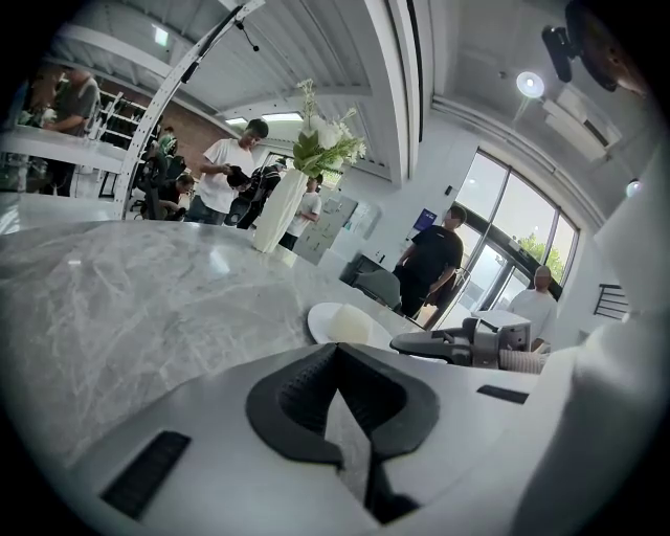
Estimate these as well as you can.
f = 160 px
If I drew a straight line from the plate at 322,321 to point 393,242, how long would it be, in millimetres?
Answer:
Roughly 2944 mm.
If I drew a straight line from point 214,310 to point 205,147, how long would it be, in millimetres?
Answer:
Roughly 6072 mm.
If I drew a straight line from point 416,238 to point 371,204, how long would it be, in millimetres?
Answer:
Roughly 1410 mm.
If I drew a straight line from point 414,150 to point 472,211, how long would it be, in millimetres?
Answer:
Roughly 1785 mm.
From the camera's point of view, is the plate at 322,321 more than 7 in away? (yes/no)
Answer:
Yes.
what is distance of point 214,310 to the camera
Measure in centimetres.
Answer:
Roughly 14.7 cm.
